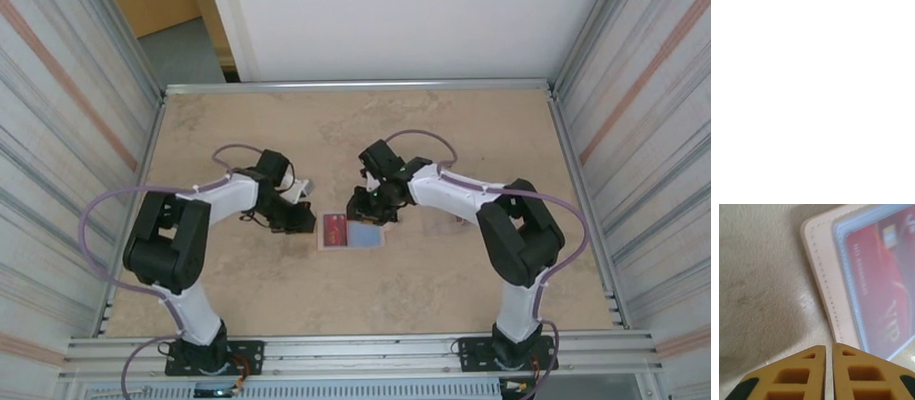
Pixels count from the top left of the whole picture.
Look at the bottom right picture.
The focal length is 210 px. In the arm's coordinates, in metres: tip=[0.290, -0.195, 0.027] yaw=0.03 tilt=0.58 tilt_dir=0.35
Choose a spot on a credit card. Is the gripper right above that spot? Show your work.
Credit card: pixel (891, 280)
Spot straight below the gripper: (812, 337)
Error right in the image ~ 0.045 m
Error up in the image ~ 0.026 m
Image right, in the arm's axes = (cos(yaw), sin(yaw)) = (cos(0.03), sin(0.03)) = (1.000, 0.030)
Image up, in the arm's axes = (-sin(yaw), cos(yaw)) = (-0.030, 1.000)
Move = error right * image right + error up * image up = 0.045 * (1.000, 0.030) + 0.026 * (-0.030, 1.000) = (0.044, 0.027) m
Target = tip + move = (0.290, -0.195) + (0.044, 0.027) = (0.334, -0.168) m
Distance to move = sqrt(0.044**2 + 0.027**2) = 0.052 m
Lined up (within 0.02 m)? 0.052 >= 0.02, so no
